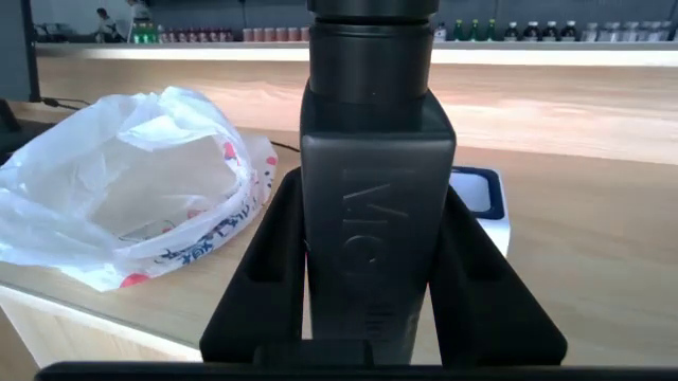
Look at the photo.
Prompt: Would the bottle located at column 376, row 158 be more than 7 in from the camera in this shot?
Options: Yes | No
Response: No

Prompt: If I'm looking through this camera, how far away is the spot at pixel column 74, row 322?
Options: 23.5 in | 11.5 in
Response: 11.5 in

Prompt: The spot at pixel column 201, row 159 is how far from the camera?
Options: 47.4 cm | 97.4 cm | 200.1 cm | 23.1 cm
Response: 47.4 cm

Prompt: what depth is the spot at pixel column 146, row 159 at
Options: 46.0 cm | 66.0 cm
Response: 46.0 cm

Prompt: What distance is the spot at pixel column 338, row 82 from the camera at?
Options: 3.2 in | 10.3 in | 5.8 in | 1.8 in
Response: 3.2 in

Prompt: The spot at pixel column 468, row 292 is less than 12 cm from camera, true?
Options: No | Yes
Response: Yes

